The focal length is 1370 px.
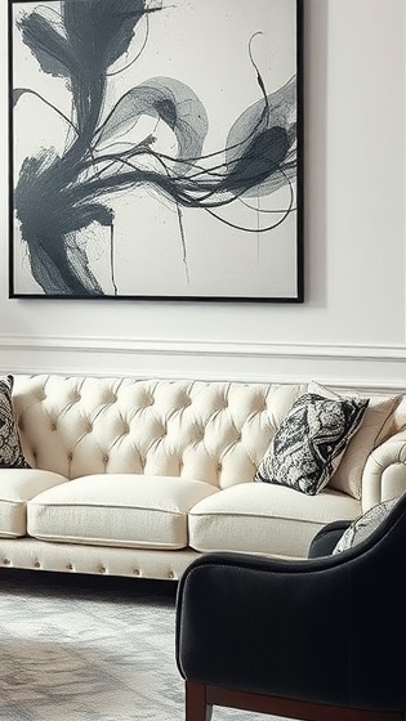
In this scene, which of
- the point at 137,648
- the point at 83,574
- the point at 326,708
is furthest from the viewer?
the point at 83,574

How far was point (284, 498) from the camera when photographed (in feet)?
15.6

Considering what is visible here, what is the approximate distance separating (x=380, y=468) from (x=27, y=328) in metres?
1.99

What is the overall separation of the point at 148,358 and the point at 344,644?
108 inches

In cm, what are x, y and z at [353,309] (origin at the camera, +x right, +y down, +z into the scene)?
(61, -21, 552)

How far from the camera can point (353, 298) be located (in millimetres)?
5522

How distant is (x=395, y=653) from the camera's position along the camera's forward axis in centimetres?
315

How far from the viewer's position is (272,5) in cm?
550

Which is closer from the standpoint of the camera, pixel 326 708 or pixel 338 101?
pixel 326 708

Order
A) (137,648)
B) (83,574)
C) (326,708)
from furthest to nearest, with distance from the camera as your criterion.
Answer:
(83,574) → (137,648) → (326,708)

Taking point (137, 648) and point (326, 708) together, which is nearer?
point (326, 708)

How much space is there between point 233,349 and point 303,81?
1130mm

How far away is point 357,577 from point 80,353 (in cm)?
291

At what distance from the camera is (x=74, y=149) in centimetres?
580

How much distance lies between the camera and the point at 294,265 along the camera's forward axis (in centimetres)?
555

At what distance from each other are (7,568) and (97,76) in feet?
6.82

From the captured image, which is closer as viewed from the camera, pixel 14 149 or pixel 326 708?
pixel 326 708

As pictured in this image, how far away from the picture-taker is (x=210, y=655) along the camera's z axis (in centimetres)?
330

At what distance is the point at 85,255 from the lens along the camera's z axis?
581cm

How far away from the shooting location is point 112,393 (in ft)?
18.1

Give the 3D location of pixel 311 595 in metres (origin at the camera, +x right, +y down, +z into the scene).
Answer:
(0.25, 0.53, 3.18)

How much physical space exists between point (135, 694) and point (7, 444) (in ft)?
5.27

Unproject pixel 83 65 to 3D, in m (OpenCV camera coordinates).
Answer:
(-0.51, -1.26, 5.76)
